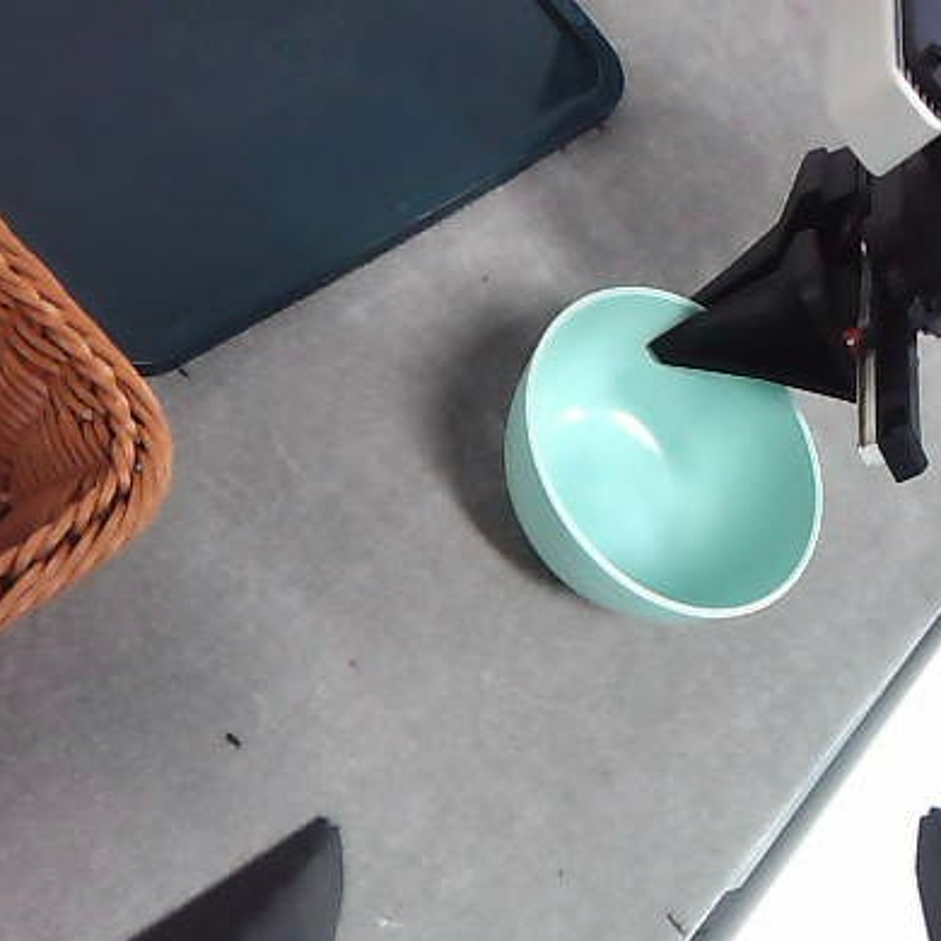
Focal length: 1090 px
What's the along-axis gap between the gripper tips and the dark tray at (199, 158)? Answer: 303 millimeters
how much distance between gripper fingers and the green bowl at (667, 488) Answer: 302 millimeters
Should you shift left or right to be lined up with the dark tray? Answer: left
quick check: the wicker basket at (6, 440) left or right of the tool tip Answer: left
how far in front of the tool tip is the wicker basket, along the approach Answer: 196 millimeters
